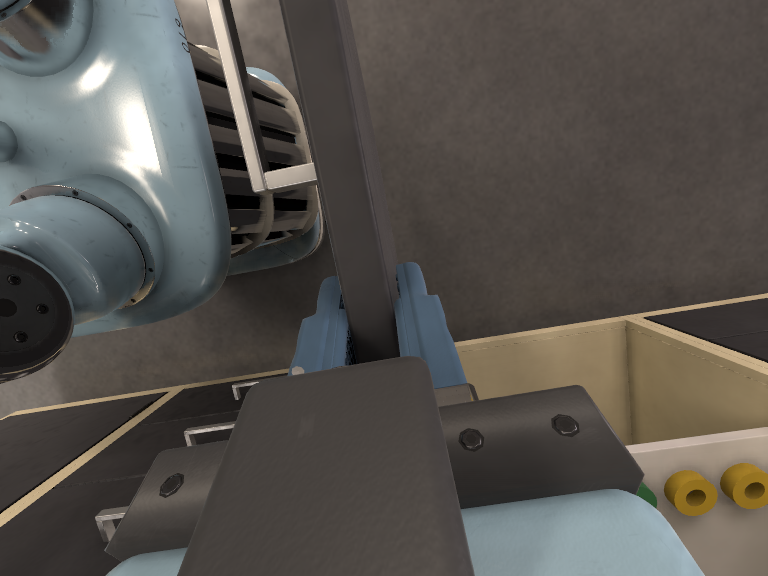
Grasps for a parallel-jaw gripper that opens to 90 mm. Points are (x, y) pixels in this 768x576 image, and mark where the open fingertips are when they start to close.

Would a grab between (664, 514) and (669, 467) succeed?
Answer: No

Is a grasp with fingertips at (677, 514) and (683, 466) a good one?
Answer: Yes

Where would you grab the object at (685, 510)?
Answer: [[666, 508], [710, 473]]

